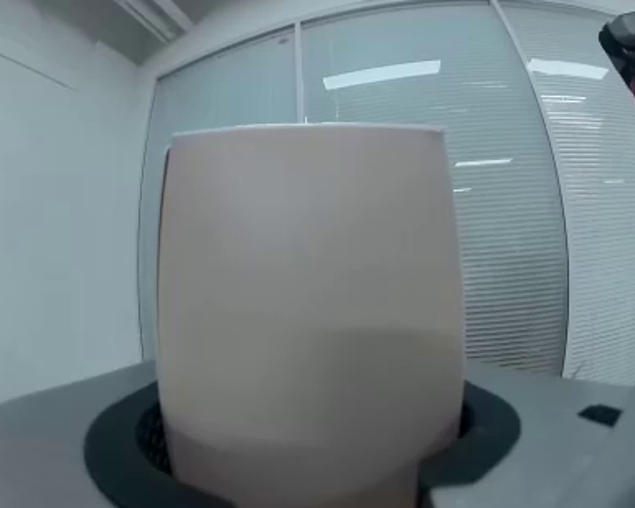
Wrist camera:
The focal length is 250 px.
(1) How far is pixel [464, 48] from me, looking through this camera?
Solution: Seen from the camera, pixel [464, 48] lies at a depth of 89.9cm.
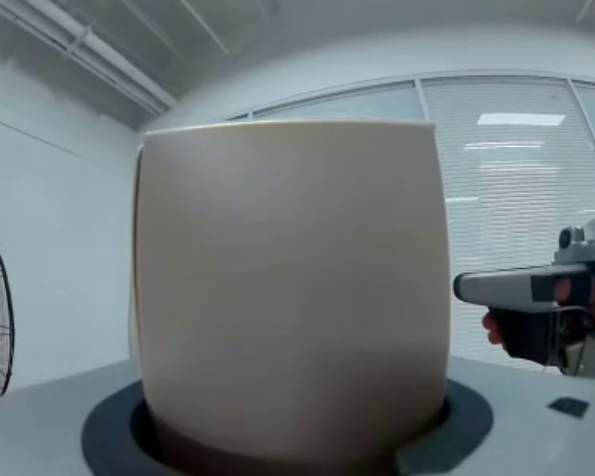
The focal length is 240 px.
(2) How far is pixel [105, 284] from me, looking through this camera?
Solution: Seen from the camera, pixel [105, 284] lies at a depth of 164.7cm.
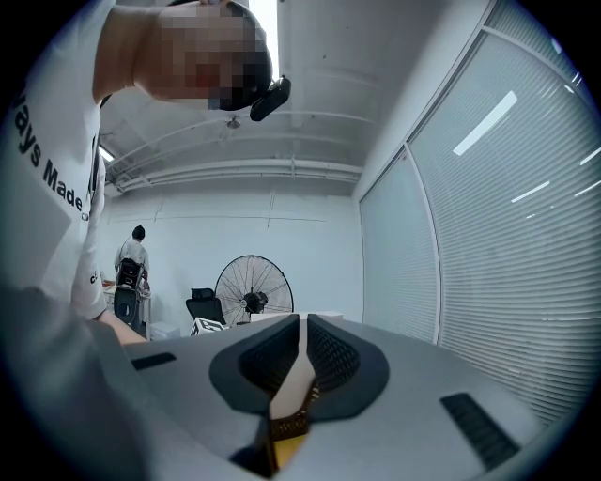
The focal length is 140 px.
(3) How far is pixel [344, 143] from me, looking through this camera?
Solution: Seen from the camera, pixel [344, 143] lies at a depth of 208.7cm.
